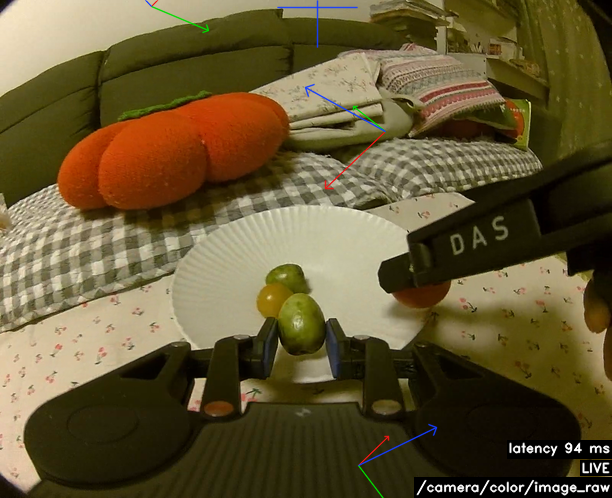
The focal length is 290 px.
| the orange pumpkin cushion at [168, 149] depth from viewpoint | 25.7 cm |
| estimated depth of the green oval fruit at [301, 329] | 14.1 cm |
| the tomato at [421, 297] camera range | 14.4 cm |
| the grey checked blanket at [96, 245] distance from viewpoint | 26.2 cm |
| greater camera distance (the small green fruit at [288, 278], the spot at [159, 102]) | the spot at [159, 102] |
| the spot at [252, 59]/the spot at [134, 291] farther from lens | the spot at [252, 59] |
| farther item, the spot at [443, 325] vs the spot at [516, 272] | the spot at [516, 272] |
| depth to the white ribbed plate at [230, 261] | 26.3 cm |
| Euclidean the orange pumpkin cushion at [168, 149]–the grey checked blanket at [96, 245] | 13.7 cm |
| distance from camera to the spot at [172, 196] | 28.1 cm |
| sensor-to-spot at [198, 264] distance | 24.5 cm |
